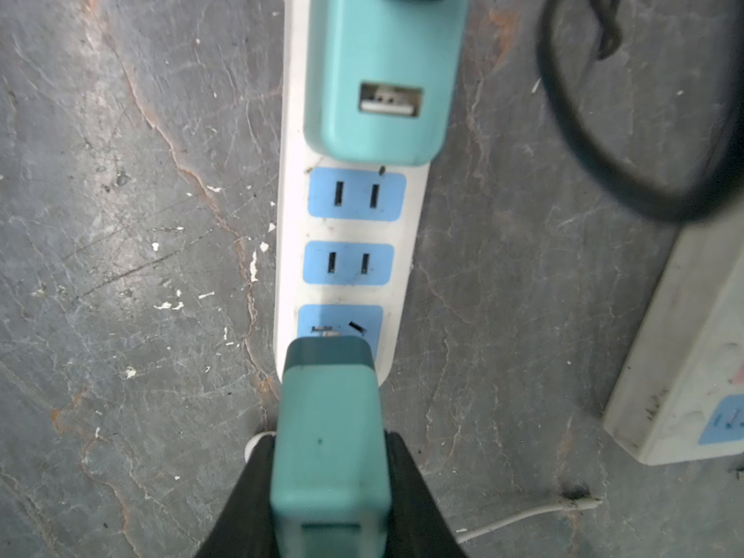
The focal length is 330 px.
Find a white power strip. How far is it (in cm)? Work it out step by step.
Location: (303, 229)
Edges: (279, 175), (426, 179)
Span in pixels = sqrt((426 - 279)^2 + (179 - 175)^2) = 147 px
Physical span ≈ 5.1 cm
Depth = focal length * physical span / span in pixels = 330 * 5.1 / 147 = 11.4 cm
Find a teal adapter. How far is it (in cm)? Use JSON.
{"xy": [384, 43], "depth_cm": 6.3}
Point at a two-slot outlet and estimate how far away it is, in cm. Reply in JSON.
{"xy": [349, 194], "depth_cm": 11.2}
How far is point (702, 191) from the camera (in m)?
0.167
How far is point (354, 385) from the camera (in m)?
0.084
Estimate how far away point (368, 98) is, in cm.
6.7
